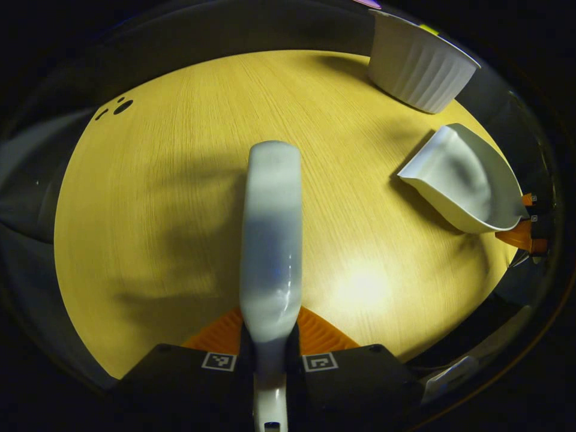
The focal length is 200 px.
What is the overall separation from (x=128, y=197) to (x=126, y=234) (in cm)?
4.6

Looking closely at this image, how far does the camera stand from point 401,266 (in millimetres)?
161

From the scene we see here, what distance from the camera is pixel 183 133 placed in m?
0.177

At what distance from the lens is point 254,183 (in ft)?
0.358

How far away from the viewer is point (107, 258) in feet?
0.445

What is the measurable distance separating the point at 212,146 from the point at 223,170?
37mm

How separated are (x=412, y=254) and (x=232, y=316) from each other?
6.97 inches

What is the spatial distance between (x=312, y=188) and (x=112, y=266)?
232mm

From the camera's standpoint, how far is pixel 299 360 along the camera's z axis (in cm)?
6.3

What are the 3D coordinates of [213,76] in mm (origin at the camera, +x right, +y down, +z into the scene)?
(-108, -251, 207)

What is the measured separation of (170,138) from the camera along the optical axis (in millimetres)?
174

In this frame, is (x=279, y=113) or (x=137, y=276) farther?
(x=279, y=113)

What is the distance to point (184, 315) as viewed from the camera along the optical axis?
13.5 centimetres

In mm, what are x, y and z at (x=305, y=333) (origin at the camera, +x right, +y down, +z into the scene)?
(12, 75, 90)

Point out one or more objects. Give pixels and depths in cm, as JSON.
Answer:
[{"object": "wooden desk", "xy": [153, 210], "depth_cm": 15.5}, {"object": "broom", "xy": [271, 240], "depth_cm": 9.9}]

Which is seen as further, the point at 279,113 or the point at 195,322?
the point at 279,113

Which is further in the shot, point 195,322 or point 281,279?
point 195,322

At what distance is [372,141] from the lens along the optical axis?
19.3 cm
